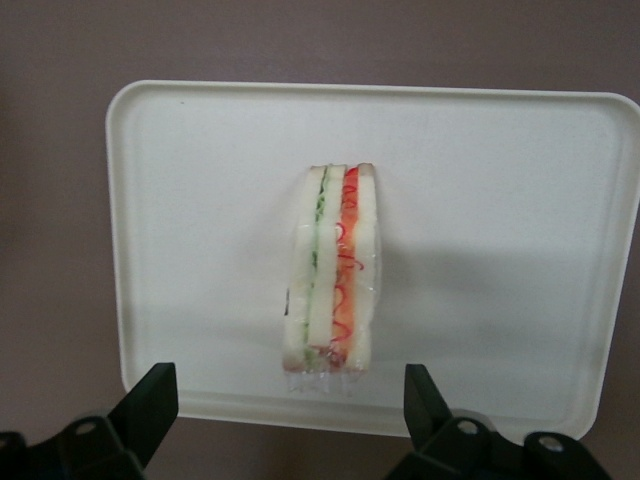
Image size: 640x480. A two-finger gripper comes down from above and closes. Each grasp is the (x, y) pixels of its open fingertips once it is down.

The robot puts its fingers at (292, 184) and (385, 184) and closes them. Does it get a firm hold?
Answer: No

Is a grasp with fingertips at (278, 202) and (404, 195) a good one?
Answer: No

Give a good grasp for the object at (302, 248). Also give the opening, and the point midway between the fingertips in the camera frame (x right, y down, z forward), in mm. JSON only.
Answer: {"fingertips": [[258, 294], [404, 307]], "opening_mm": 86, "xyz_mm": [4, 33, 228]}

